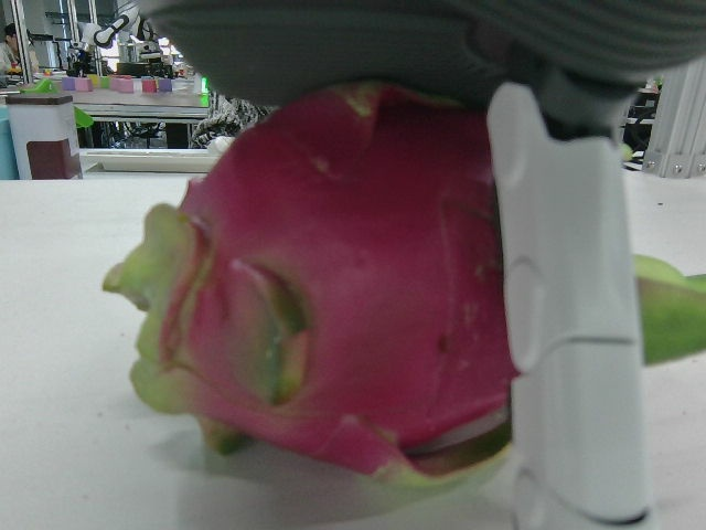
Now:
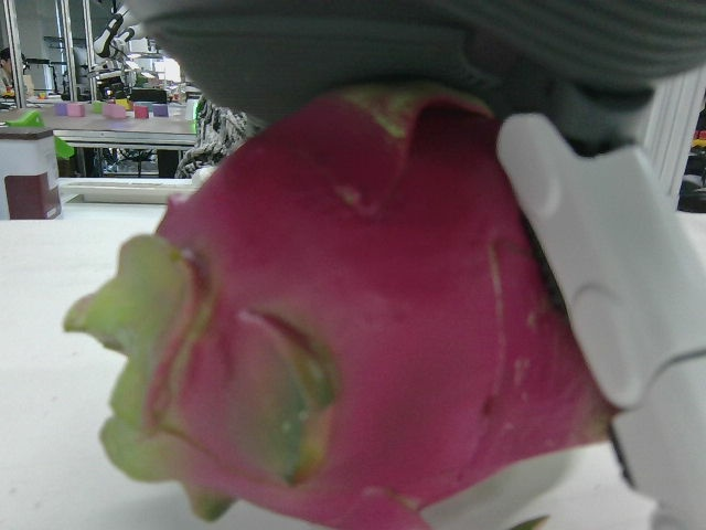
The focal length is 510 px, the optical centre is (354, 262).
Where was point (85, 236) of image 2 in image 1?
[119, 193]
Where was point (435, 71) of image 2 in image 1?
moved
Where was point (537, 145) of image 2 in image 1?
moved
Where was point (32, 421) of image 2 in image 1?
[102, 352]
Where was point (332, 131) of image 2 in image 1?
moved
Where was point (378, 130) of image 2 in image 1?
moved
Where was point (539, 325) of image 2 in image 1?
moved
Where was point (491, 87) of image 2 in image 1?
moved
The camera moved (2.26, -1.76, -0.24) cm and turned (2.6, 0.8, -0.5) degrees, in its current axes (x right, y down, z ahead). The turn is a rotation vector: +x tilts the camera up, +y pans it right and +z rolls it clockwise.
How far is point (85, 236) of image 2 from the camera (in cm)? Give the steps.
Same point in image 1: (119, 193)
Lens distortion: small
With the camera's turn undone = (119, 193) rotated by (-2.6, -0.8, 0.5) degrees = (112, 214)
Disparity in x = 112 - 85 = 27 px
Pixels from centre = 112 - 354 = -242 px
Depth = (focal length · move right - pixels from centre · move ahead) / disparity = (510 · 2.26 - (-242) · (-0.24)) / 27 = (1152.6 - 58.08) / 27 = 1094.52 / 27 = 40.5 cm
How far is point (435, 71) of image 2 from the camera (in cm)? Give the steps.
Same point in image 1: it moved, so can't triangulate
Depth by eye ≈ 7.9 cm
